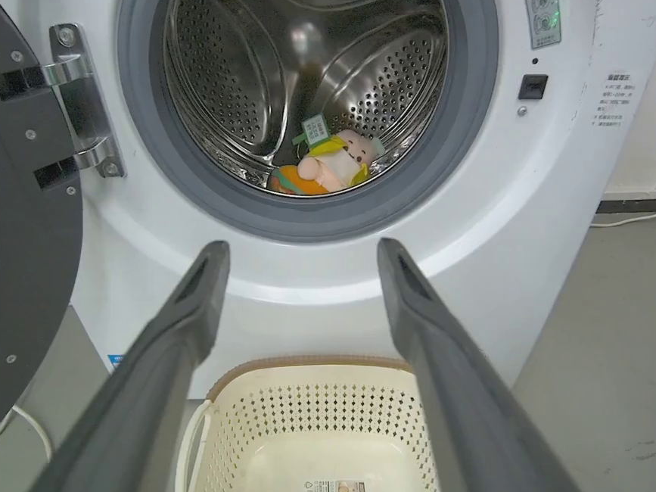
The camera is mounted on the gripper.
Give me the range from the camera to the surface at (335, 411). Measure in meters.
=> 0.538 metres
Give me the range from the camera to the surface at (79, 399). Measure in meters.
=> 0.601 metres
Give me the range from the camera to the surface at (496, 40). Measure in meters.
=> 0.313 metres
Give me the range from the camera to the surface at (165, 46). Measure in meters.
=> 0.325 metres
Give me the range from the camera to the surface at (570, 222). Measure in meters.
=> 0.401 metres
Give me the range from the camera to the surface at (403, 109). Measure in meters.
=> 0.668 metres
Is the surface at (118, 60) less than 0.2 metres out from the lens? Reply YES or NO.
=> NO
